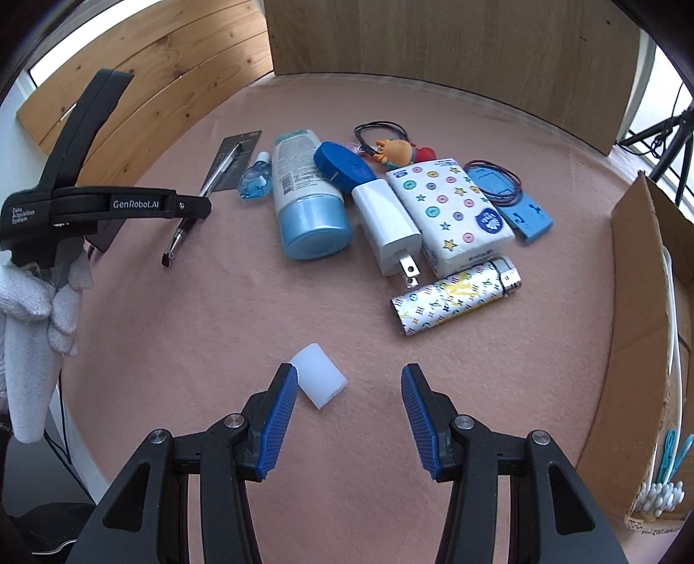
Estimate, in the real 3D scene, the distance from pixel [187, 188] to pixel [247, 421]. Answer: 25.8cm.
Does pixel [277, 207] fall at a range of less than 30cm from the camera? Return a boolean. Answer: True
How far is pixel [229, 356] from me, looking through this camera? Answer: 15.2cm.
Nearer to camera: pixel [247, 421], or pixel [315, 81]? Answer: Pixel [247, 421].
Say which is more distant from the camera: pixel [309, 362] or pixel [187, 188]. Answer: Pixel [187, 188].
